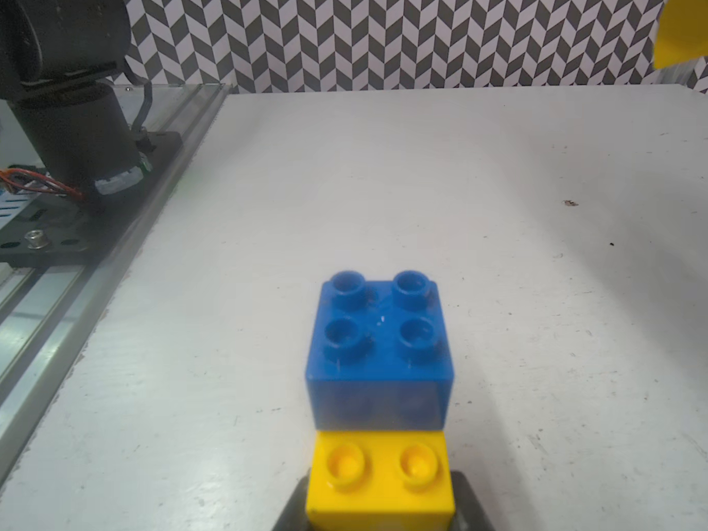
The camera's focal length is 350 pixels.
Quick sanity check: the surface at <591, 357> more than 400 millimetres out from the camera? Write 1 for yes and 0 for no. 0
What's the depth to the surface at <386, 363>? 75 millimetres
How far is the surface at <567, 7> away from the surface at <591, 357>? 529 millimetres
